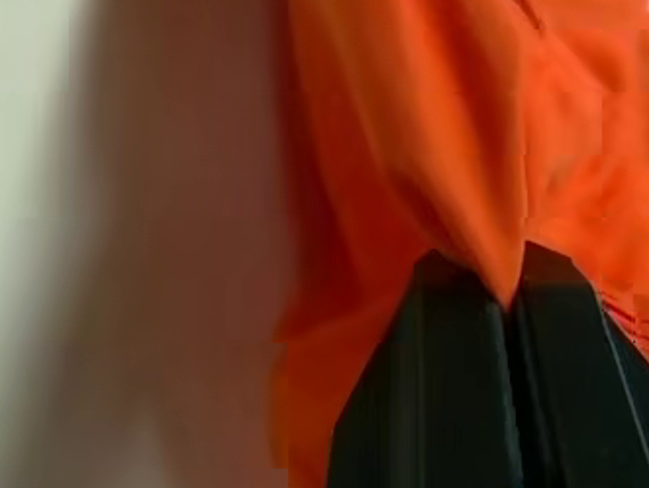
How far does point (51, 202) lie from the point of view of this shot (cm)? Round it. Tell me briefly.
The distance between the lens and point (51, 202) is 9 cm.
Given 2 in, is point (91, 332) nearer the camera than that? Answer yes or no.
no
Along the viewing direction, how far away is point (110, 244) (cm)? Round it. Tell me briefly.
In this image, the depth of point (110, 244) is roughly 10 cm.
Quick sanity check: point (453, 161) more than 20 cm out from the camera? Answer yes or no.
no
